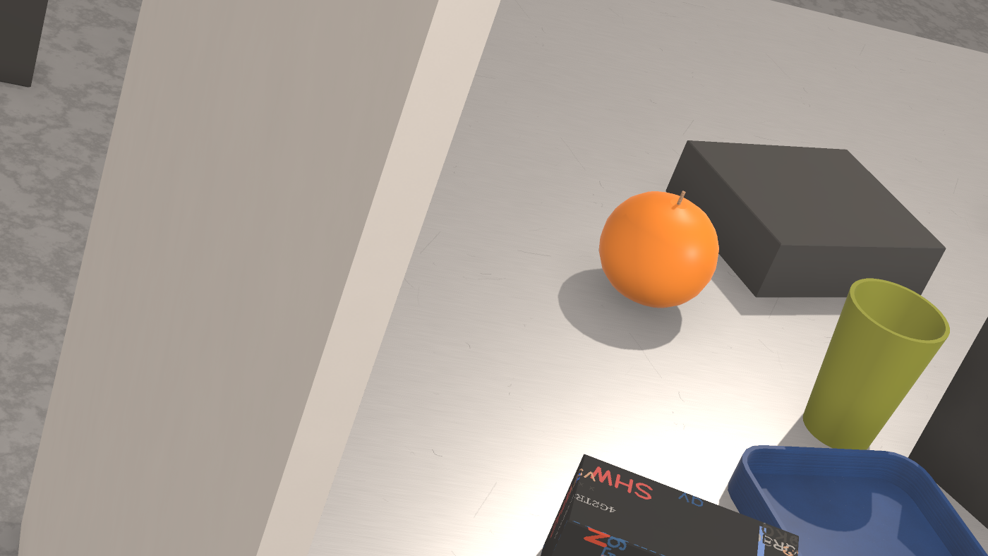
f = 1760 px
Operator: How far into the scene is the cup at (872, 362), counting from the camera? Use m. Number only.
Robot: 1.12
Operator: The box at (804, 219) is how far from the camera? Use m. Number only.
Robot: 1.33
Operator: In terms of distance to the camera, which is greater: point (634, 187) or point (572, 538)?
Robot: point (634, 187)
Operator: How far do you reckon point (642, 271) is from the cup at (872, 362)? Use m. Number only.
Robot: 0.17
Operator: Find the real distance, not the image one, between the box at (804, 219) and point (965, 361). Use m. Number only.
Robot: 0.22
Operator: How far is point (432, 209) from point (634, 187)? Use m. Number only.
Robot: 0.20
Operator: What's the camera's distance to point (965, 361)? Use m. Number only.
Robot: 1.14
